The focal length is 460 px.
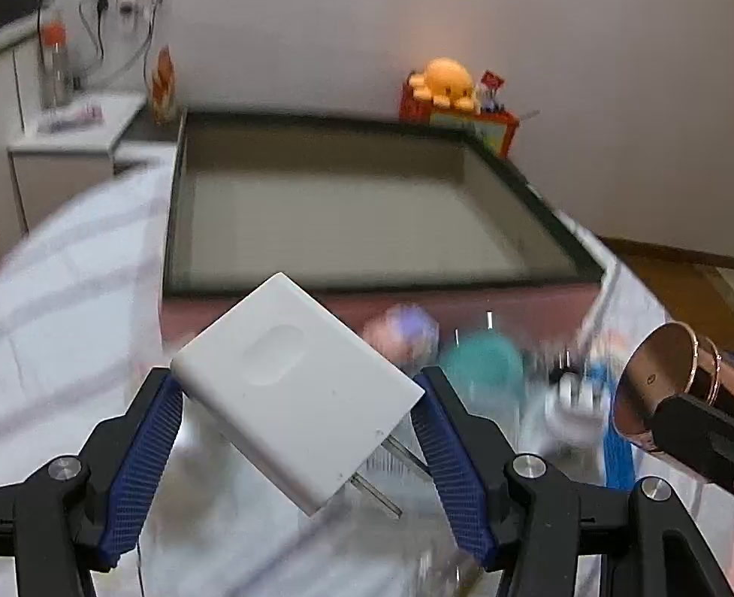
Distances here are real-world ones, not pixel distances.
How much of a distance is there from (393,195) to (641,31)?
1.638 m

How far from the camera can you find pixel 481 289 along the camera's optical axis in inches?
10.14

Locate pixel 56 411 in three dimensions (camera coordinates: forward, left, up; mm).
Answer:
(187, 150, -60)

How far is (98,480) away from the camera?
6.6 cm

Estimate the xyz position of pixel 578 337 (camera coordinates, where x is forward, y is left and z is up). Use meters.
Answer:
(0.325, -0.161, -0.031)

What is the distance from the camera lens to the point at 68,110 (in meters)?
1.022

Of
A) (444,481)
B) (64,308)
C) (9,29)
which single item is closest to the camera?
(444,481)

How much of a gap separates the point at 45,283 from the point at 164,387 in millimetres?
216

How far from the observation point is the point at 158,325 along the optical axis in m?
0.248

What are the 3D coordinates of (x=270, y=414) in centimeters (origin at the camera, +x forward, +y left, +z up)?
(10.0, 2.1, -2.6)

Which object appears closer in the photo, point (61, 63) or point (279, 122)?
point (279, 122)

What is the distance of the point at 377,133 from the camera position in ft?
1.393

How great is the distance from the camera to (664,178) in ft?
5.899

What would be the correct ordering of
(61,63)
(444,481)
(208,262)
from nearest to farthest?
(444,481), (208,262), (61,63)

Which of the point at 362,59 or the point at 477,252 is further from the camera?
the point at 362,59

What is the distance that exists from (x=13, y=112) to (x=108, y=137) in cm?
28.9

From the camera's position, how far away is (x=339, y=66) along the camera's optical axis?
4.200 ft

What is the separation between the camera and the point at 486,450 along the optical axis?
0.298ft

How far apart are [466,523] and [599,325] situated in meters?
0.311

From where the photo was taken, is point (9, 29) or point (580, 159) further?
point (580, 159)

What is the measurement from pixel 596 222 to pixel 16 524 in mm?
2170

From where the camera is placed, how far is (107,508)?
62mm
